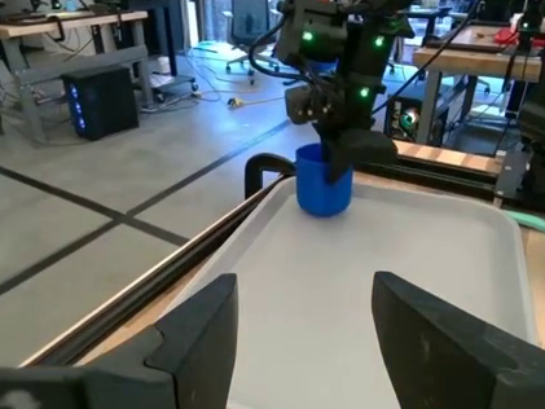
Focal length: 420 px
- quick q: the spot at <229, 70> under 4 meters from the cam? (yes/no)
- No
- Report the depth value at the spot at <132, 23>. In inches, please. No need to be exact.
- The spot at <132, 23> sits about 146 inches away.
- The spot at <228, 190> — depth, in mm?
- I'd estimate 2637 millimeters.
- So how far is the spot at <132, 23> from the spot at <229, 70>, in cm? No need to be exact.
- Somewhere around 184 centimeters.
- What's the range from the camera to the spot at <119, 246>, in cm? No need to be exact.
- Somewhere near 211 centimeters.
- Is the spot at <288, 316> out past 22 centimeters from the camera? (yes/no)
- Yes
